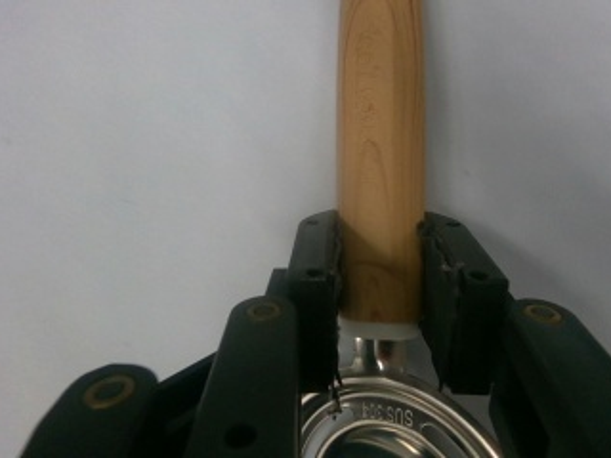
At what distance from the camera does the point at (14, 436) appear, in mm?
139 millimeters

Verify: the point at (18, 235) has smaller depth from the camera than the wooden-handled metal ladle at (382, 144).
nope

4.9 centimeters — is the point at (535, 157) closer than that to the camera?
nope

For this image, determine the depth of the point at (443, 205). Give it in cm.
10.5 centimeters

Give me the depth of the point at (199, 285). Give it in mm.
126 millimeters

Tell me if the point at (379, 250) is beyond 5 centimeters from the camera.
yep

